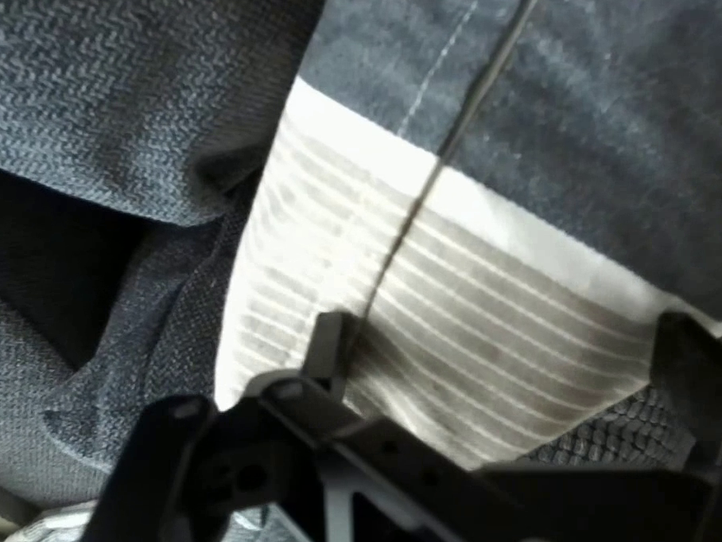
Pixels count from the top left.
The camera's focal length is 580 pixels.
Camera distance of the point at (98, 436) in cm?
26.2 cm

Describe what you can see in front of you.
A soft fabric item with a dark blue-grey section, a plain white band and a beige section with pale stripes fills much of the view. Textured grey fabric lies to its left, and parts of your gripper show along the lower edge.

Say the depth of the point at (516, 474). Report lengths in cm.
9.4 cm

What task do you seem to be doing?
Handling a pillow or cushion

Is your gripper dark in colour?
Yes, the gripper is dark.

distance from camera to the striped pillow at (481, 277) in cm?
14.8 cm

